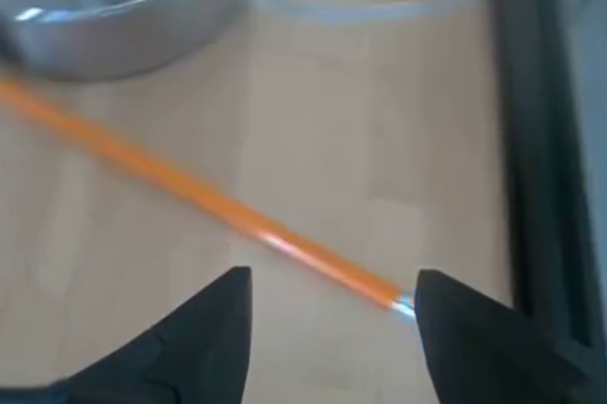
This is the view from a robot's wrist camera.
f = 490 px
Are my fingertips within 3 cm of the orange pencil at 193,197? Write 1 for yes and 0 for no.
=> 0
